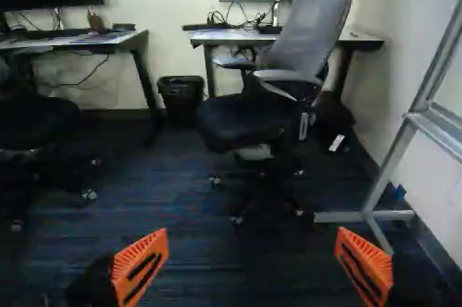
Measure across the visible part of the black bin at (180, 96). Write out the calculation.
Real size ≈ 42.3 cm
Edge pixels: (180, 76), (180, 126)
Size in the image = 126 - 76 = 50 px
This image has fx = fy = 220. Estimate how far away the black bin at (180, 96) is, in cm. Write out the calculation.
Depth = focal length × real size / size in the image = 220 × 42.3 / 50 = 186.1 cm
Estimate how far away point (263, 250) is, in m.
1.11
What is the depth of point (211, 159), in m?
1.69
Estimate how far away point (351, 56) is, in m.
1.80
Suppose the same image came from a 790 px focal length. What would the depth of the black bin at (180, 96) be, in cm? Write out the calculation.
Depth = focal length × real size / size in the image = 790 × 42.3 / 50 = 668.3 cm
